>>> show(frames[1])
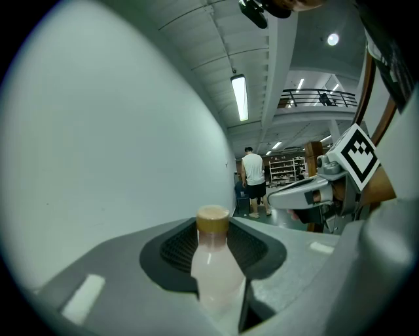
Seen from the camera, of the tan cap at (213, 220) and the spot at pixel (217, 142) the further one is the spot at pixel (217, 142).
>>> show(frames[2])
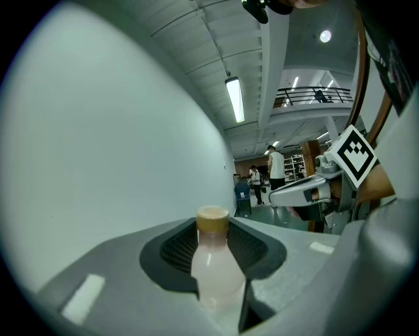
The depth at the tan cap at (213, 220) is 88 mm.
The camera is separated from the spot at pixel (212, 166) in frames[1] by 1278 mm.
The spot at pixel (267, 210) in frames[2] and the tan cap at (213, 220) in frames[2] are 2651 mm apart.
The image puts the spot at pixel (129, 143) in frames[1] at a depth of 355 mm.
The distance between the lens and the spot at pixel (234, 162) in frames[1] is 3070 mm.
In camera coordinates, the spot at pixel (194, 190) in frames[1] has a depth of 816 mm.
